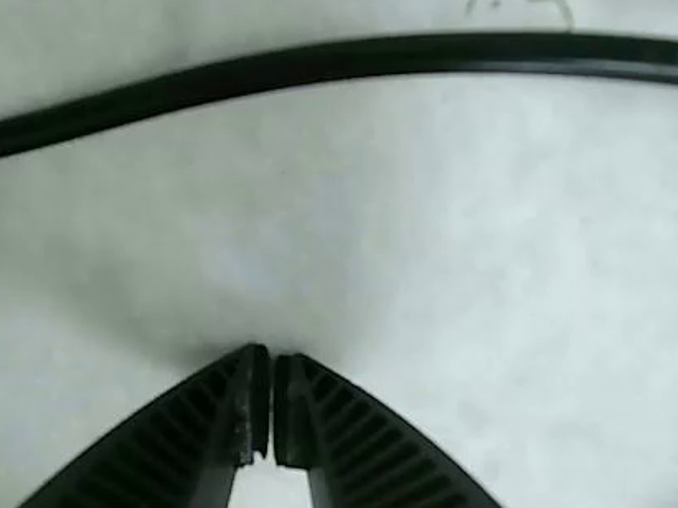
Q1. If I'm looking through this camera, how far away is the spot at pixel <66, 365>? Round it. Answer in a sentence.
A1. It's roughly 0.12 m from the lens.

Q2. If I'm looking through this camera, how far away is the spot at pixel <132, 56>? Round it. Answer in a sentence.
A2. It's roughly 0.10 m from the lens.

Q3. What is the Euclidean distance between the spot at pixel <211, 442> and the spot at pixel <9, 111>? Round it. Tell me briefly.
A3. Somewhere around 0.05 m.

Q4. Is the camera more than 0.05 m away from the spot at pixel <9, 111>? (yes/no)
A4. Yes

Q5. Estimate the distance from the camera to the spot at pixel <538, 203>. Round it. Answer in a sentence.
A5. The camera is 0.11 m from the spot at pixel <538, 203>.

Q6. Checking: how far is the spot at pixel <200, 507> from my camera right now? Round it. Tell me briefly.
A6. About 0.09 m.

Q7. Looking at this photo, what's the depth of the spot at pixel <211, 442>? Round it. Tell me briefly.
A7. 0.10 m or so.

